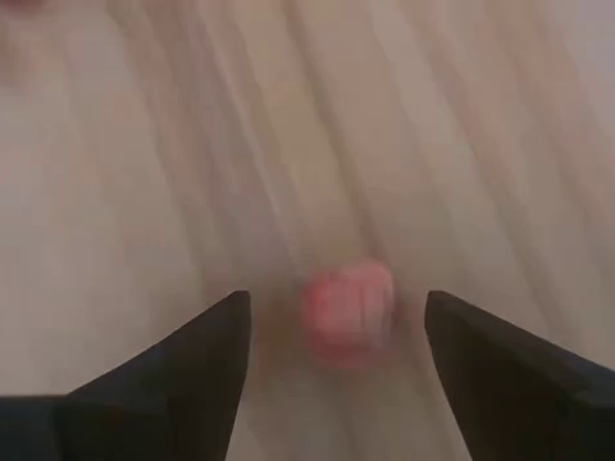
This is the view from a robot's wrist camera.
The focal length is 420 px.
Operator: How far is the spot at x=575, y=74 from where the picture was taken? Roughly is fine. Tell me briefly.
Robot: Measured from the camera, the spot at x=575, y=74 is 11 centimetres away.
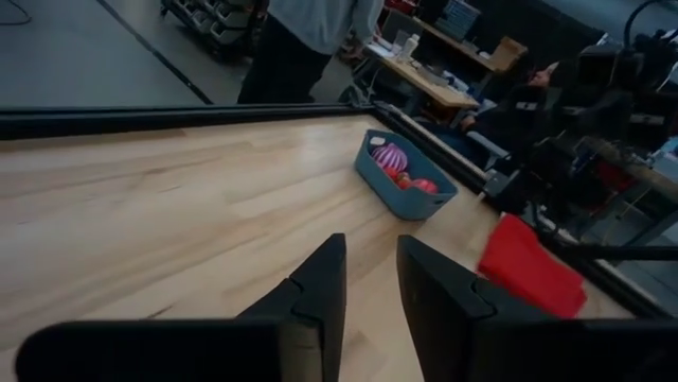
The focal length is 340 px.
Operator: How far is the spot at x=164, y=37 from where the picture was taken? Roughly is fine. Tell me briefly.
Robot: Measured from the camera, the spot at x=164, y=37 is 258 centimetres away.
